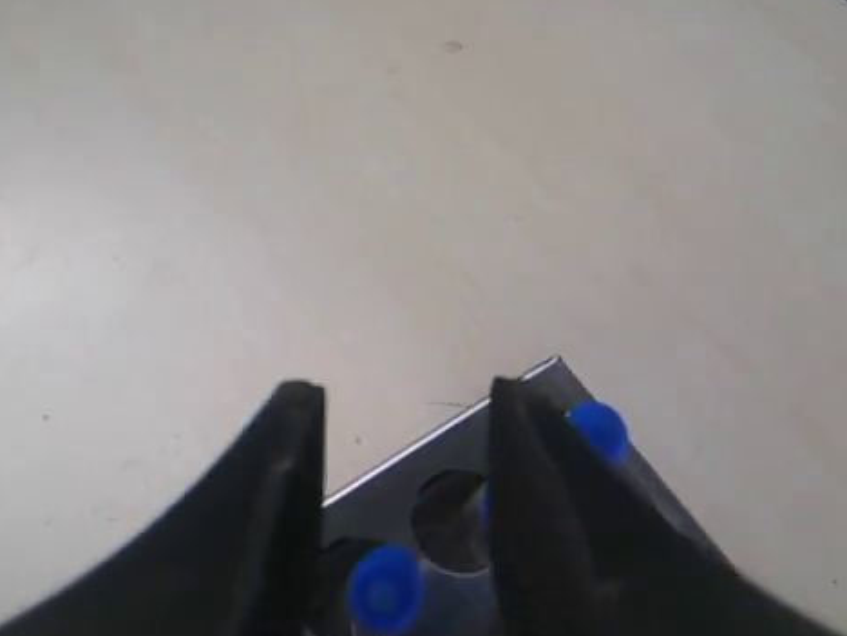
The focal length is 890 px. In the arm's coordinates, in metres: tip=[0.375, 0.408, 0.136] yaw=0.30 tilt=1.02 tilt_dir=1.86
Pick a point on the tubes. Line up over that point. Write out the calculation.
Tubes: at (384, 589)
Going straight down, the gripper lands at: (398, 532)
Gap right in the image: about -0.002 m
Gap up in the image: about -0.009 m
Image right, in the arm's axes = (cos(yaw), sin(yaw)) = (cos(0.30), sin(0.30)) = (0.955, 0.296)
Image up, in the arm's axes = (-sin(yaw), cos(yaw)) = (-0.296, 0.955)
Move = gap right * image right + gap up * image up = -0.002 * (0.955, 0.296) + (-0.009) * (-0.296, 0.955) = (0.001, -0.009) m
New position = tip + move = (0.375, 0.408) + (0.001, -0.009) = (0.376, 0.399) m
Distance to move = sqrt(0.001^2 + (-0.009)^2) = 0.009 m
Lined up to begin with (within 0.02 m)? 0.009 < 0.02, so yes
